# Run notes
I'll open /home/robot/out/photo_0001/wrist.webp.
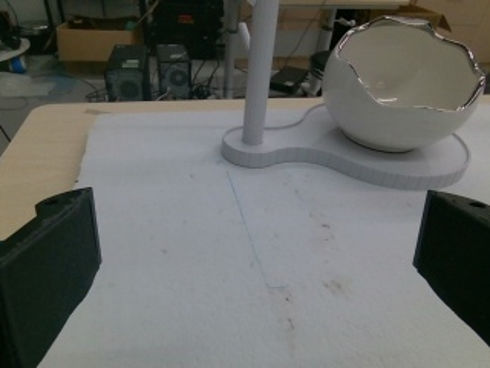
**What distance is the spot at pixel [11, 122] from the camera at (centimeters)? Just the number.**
167

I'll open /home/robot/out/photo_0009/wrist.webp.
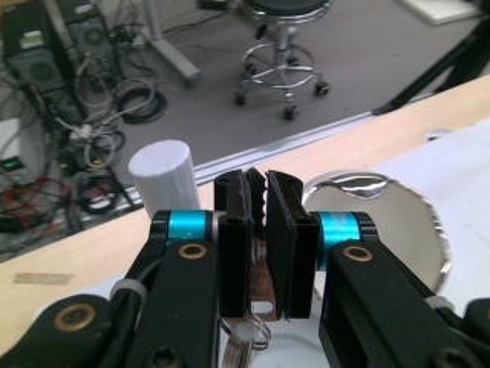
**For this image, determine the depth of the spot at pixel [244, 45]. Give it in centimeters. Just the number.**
176

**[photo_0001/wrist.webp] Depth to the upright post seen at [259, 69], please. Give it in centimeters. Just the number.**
28

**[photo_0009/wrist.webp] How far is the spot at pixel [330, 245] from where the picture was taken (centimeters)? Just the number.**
8

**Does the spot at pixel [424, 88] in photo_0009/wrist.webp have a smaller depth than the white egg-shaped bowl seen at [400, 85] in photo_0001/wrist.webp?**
no

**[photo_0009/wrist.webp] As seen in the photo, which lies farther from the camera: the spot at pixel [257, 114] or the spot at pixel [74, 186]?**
spot at pixel [257, 114]

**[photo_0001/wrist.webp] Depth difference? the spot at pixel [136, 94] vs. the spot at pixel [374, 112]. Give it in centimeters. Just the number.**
117

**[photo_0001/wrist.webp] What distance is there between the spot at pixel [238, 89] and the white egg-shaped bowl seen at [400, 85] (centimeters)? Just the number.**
194

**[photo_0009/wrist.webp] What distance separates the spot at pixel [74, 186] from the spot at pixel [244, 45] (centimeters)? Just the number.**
113

